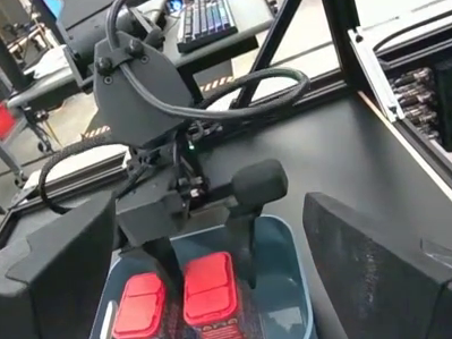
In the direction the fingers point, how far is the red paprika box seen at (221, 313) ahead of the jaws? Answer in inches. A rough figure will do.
5 in.
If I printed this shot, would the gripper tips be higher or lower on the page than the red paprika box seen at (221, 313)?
Higher.
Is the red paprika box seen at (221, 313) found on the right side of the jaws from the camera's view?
Yes.
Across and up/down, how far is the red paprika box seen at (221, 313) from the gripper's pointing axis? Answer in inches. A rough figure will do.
1 in right and 7 in down.
